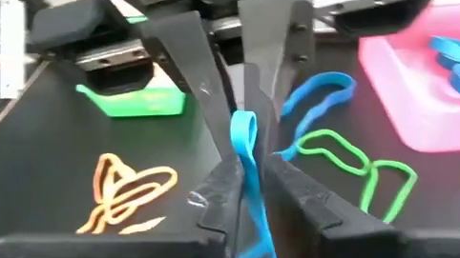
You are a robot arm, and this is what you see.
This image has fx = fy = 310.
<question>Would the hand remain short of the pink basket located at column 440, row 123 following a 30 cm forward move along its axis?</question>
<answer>no</answer>
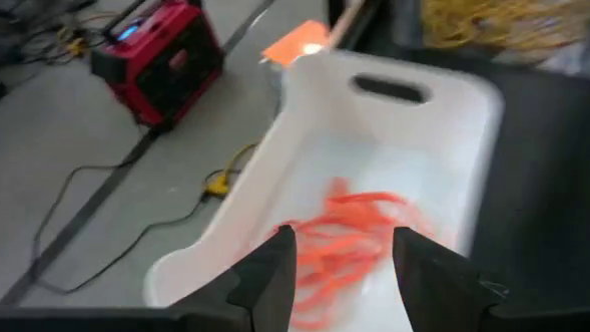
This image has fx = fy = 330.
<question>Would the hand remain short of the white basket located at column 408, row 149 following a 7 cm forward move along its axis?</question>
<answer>yes</answer>
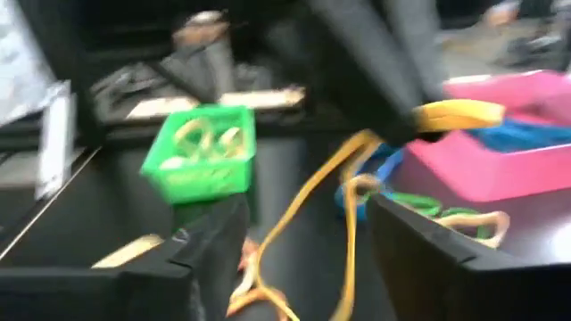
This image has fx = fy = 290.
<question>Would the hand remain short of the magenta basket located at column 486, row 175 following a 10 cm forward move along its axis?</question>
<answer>yes</answer>
